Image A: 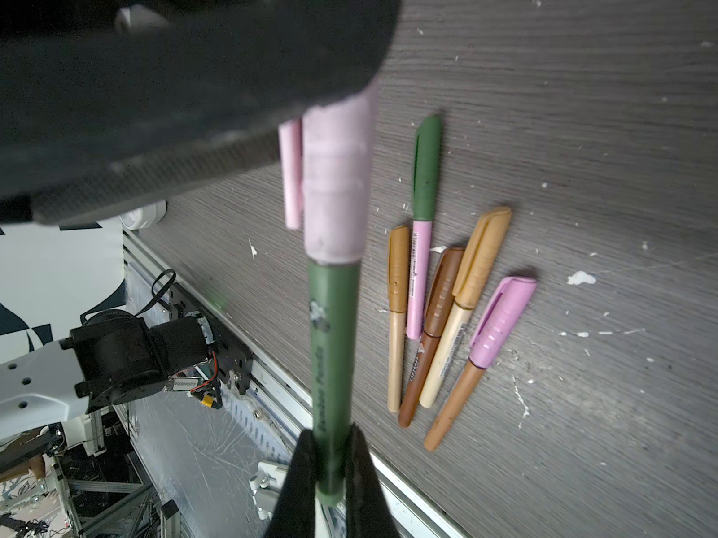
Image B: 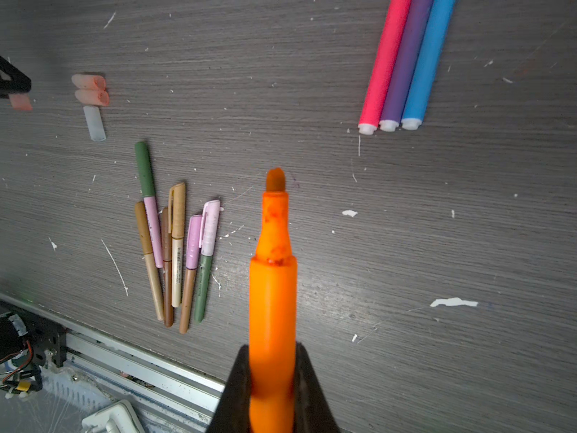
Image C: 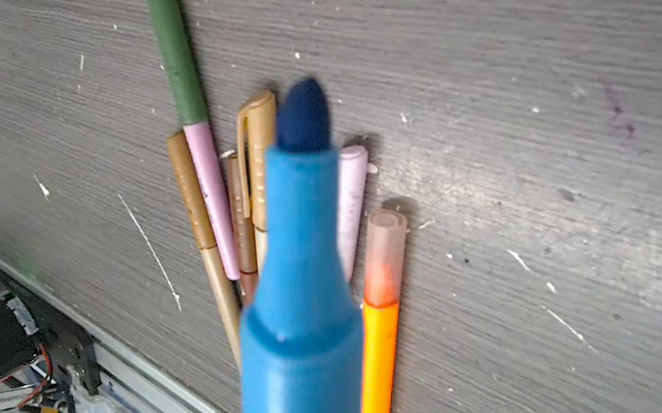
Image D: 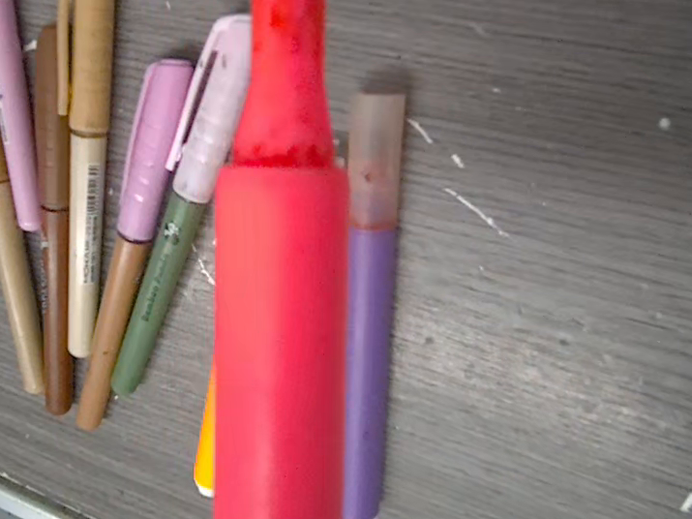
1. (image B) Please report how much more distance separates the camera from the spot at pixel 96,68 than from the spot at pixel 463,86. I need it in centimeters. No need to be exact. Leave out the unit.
8
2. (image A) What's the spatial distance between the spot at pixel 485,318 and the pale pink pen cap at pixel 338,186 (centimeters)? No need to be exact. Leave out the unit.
17
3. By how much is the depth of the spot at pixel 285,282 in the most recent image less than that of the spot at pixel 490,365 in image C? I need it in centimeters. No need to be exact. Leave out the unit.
15
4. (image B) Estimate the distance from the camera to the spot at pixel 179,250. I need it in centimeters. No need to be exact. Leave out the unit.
27
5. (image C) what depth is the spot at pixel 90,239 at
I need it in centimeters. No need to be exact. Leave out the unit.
37
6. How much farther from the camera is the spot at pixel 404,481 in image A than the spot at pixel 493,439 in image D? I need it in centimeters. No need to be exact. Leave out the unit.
5
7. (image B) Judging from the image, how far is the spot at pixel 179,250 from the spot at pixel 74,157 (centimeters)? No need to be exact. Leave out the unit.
20
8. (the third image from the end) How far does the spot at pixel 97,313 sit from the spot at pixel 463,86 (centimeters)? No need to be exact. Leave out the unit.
48
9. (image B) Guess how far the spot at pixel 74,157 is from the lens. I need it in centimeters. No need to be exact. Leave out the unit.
30
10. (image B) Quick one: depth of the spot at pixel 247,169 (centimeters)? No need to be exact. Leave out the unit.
25
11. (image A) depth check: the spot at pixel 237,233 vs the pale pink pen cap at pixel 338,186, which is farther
spot at pixel 237,233
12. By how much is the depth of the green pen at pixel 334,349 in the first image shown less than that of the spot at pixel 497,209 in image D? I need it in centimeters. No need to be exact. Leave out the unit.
12
